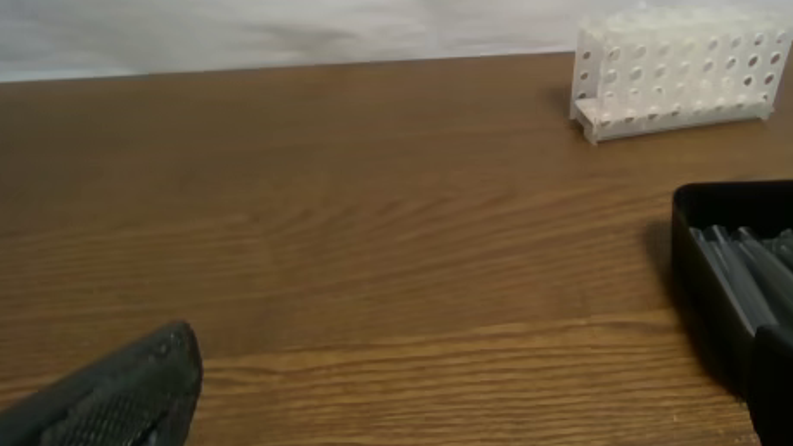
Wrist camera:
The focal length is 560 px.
(1) I'd like to know the width of the white perforated plastic rack. Answer in mm. Just the number.
Solution: 101
(2) Actual length of the white perforated plastic rack, please. Answer in mm. Just the number.
Solution: 181
(3) what depth is the white perforated plastic rack at
Answer in mm. Just the number.
Solution: 460
